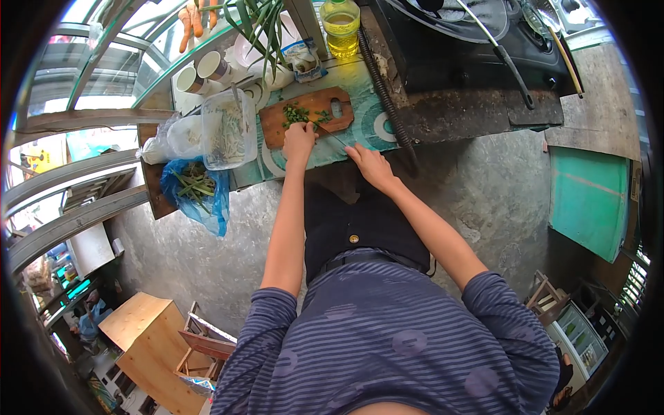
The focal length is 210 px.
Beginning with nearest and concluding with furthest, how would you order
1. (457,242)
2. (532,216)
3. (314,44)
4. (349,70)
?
1. (457,242)
2. (314,44)
3. (349,70)
4. (532,216)

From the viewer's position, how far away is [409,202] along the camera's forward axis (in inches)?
14.91

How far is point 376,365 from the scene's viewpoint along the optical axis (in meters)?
0.148

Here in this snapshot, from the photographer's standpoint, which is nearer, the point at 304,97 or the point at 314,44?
the point at 314,44

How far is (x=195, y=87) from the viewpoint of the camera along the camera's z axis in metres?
0.402

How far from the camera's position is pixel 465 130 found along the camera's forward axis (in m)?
0.473

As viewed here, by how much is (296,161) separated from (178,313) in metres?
3.031

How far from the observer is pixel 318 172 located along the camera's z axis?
142.1cm

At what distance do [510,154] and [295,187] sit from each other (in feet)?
6.002

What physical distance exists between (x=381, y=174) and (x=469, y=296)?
29.5cm

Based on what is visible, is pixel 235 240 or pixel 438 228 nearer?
pixel 438 228

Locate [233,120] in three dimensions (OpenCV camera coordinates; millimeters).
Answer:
(-279, -236, 519)

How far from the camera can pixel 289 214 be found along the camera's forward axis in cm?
35.3

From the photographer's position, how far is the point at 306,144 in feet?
1.315

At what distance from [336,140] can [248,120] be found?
0.746 ft

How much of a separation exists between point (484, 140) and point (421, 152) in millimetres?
555

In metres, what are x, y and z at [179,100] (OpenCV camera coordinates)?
(-0.482, -0.329, 0.481)

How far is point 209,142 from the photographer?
481 mm

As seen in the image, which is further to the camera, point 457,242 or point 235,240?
point 235,240

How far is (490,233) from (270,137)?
182.7 cm

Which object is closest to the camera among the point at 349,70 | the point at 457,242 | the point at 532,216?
the point at 457,242

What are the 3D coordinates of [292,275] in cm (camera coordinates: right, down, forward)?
(-6.3, 11.2, 32.1)

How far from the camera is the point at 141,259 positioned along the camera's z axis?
6.282 feet
